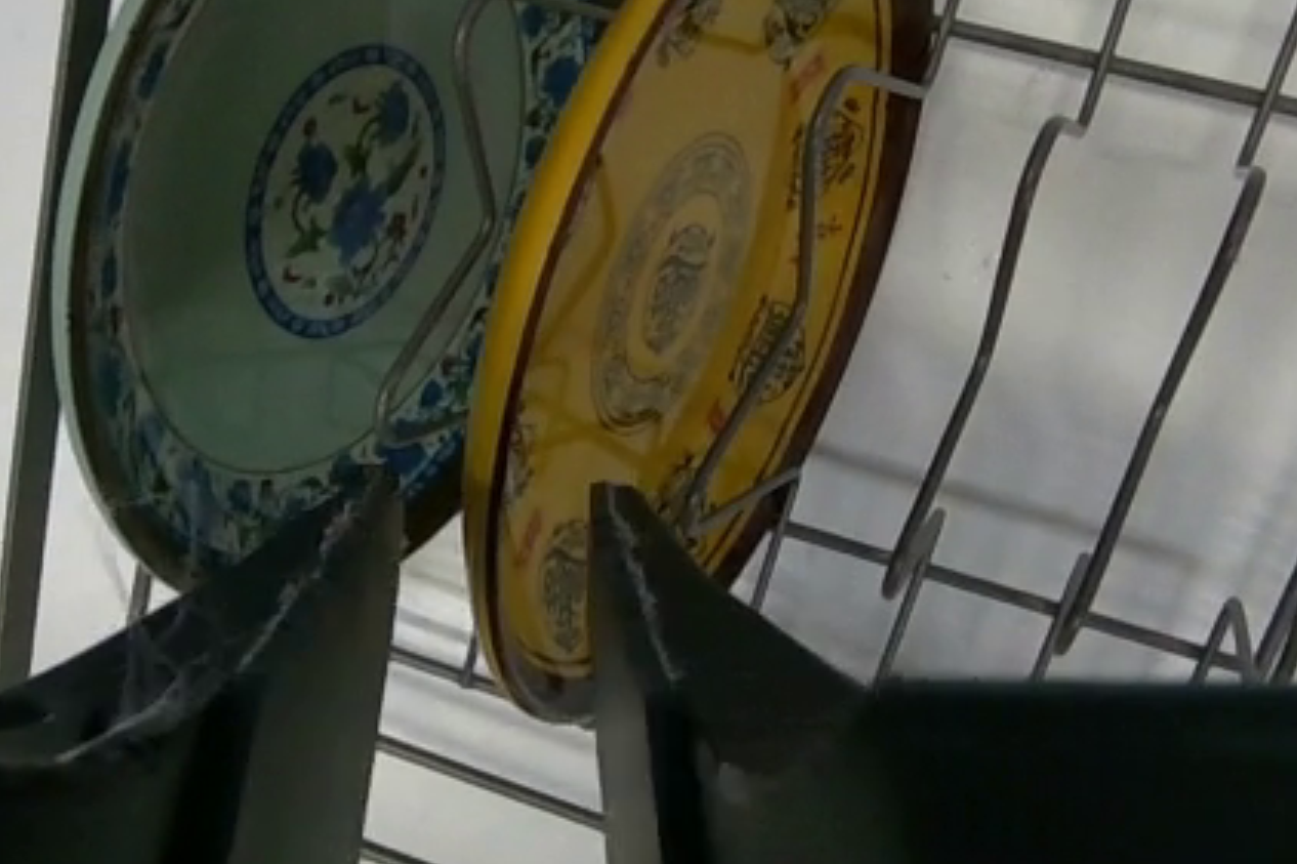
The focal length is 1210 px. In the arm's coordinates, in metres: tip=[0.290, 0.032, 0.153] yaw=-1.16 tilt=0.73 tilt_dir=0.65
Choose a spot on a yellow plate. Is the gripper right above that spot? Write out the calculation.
Yellow plate: pixel (653, 250)
Where the gripper would land: (491, 496)
Gap right in the picture: about 0.013 m
Gap up in the picture: about 0.028 m
Picture right, in the arm's axes = (cos(yaw), sin(yaw)) = (cos(-1.16), sin(-1.16)) = (0.399, -0.917)
Picture up, in the arm's axes = (-sin(yaw), cos(yaw)) = (0.917, 0.399)
Move = gap right * picture right + gap up * picture up = 0.013 * (0.399, -0.917) + 0.028 * (0.917, 0.399) = (0.031, -0.001) m
New position = tip + move = (0.290, 0.032) + (0.031, -0.001) = (0.321, 0.031) m
Distance to move = sqrt(0.031^2 + (-0.001)^2) = 0.031 m
Lined up (within 0.02 m)? 0.031 >= 0.02, so no
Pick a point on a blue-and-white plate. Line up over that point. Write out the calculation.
Blue-and-white plate: pixel (272, 201)
Where the gripper would land: (491, 496)
Gap right in the picture: about -0.049 m
Gap up in the picture: about 0.035 m
Picture right, in the arm's axes = (cos(yaw), sin(yaw)) = (cos(-1.16), sin(-1.16)) = (0.399, -0.917)
Picture up, in the arm's axes = (-sin(yaw), cos(yaw)) = (0.917, 0.399)
Move = gap right * picture right + gap up * picture up = -0.049 * (0.399, -0.917) + 0.035 * (0.917, 0.399) = (0.013, 0.059) m
New position = tip + move = (0.290, 0.032) + (0.013, 0.059) = (0.303, 0.091) m
Distance to move = sqrt(0.013^2 + 0.059^2) = 0.060 m
Lined up before the move (within 0.02 m)? 0.060 >= 0.02, so no
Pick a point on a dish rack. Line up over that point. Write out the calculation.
Dish rack: pixel (1243, 634)
Where the gripper would land: (491, 496)
Gap right in the picture: about 0.137 m
Gap up in the picture: about -0.062 m
Picture right, in the arm's axes = (cos(yaw), sin(yaw)) = (cos(-1.16), sin(-1.16)) = (0.399, -0.917)
Picture up, in the arm's axes = (-sin(yaw), cos(yaw)) = (0.917, 0.399)
Move = gap right * picture right + gap up * picture up = 0.137 * (0.399, -0.917) + (-0.062) * (0.917, 0.399) = (-0.002, -0.150) m
New position = tip + move = (0.290, 0.032) + (-0.002, -0.150) = (0.288, -0.118) m
Distance to move = sqrt((-0.002)^2 + (-0.150)^2) = 0.150 m
Lined up before the move (within 0.02 m)? 0.150 >= 0.02, so no
